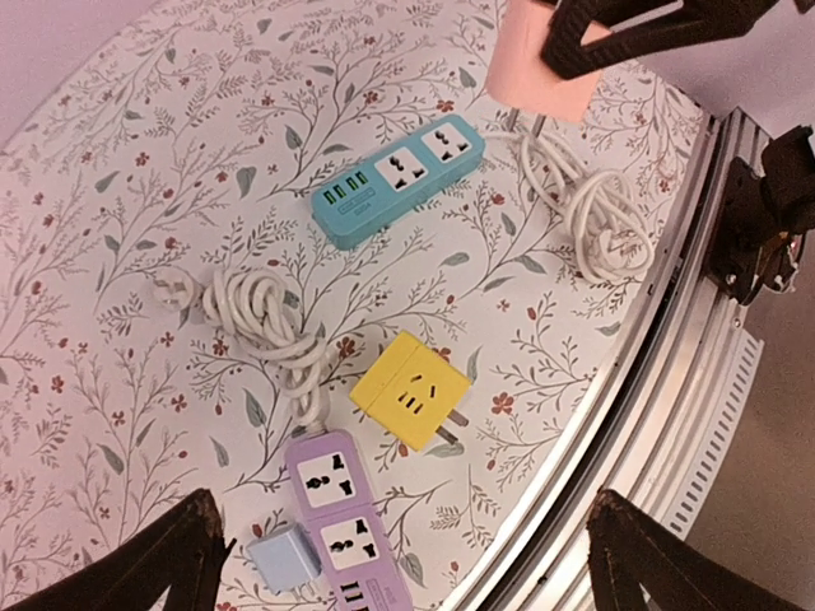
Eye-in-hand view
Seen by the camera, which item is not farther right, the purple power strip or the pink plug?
the purple power strip
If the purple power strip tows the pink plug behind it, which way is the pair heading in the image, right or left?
left
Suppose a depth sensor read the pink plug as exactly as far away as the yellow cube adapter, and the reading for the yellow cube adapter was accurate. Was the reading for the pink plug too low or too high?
too high
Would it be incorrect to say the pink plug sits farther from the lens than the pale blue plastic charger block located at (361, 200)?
yes
